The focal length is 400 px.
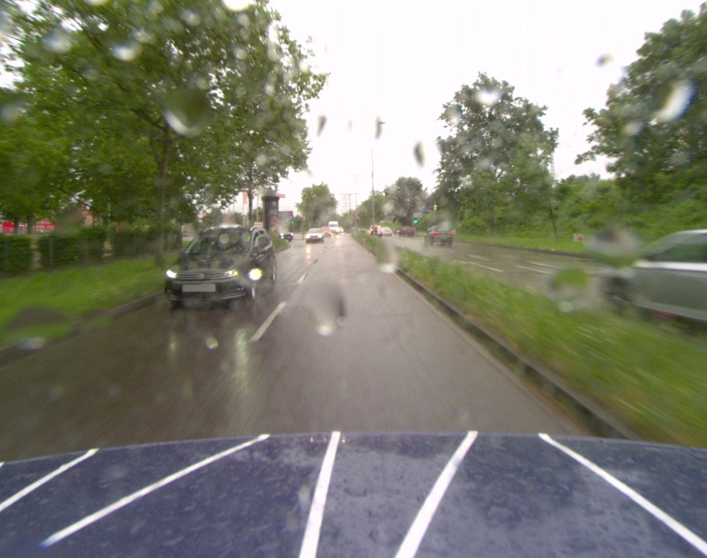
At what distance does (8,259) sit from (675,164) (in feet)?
91.6

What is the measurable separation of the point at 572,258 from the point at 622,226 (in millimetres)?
10296

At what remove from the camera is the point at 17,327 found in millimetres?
6095

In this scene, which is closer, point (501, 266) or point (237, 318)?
point (237, 318)

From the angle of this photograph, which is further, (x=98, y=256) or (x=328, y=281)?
(x=98, y=256)

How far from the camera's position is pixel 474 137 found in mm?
50907

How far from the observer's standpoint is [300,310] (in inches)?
326

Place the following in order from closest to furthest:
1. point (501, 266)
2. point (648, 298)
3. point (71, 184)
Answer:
point (648, 298) < point (501, 266) < point (71, 184)

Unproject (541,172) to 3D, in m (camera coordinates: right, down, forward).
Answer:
(14.83, -8.48, 31.95)

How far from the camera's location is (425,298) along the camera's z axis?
8.85 m

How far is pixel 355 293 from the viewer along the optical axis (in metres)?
10.3

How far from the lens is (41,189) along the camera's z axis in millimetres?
22227

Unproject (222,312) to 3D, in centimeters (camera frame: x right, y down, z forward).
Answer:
(-269, 65, 825)

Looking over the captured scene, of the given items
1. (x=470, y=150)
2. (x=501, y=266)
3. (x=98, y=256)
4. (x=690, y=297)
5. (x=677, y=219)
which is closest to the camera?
(x=690, y=297)

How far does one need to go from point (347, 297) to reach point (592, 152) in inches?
1329

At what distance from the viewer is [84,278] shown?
12.7m

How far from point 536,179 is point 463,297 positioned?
29.2 m

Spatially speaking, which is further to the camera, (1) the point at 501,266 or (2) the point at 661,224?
(2) the point at 661,224

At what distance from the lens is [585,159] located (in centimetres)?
3436

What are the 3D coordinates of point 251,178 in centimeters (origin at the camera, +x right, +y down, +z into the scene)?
(-725, -713, 2760)

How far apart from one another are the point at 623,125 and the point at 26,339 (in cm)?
2189

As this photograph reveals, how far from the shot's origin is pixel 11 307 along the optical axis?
8.30 m

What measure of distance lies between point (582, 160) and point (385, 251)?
2481 cm
